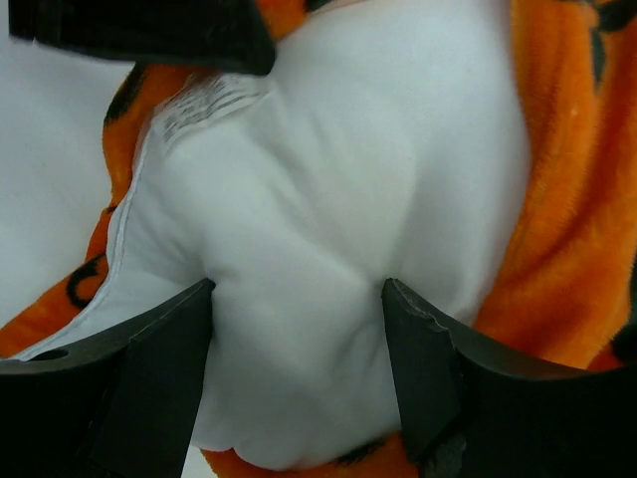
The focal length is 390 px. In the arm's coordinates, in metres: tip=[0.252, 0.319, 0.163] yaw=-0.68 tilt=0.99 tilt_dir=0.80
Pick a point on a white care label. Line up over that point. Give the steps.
White care label: at (215, 97)
Going straight down, the gripper lands at: (302, 288)
Gap right in the picture ≈ -0.034 m
Gap up in the picture ≈ 0.069 m
Picture right, in the arm's axes = (cos(yaw), sin(yaw)) = (cos(-0.68), sin(-0.68)) = (0.778, -0.629)
Picture up, in the arm's axes = (-sin(yaw), cos(yaw)) = (0.629, 0.778)
Move = gap right × picture right + gap up × picture up = -0.034 × (0.778, -0.629) + 0.069 × (0.629, 0.778) = (0.017, 0.075) m
Target = tip + move = (0.252, 0.319) + (0.017, 0.075) = (0.269, 0.394) m
Length of the move = √(0.017² + 0.075²) = 0.077 m
Lined up already (within 0.02 m)? 0.077 ≥ 0.02, so no
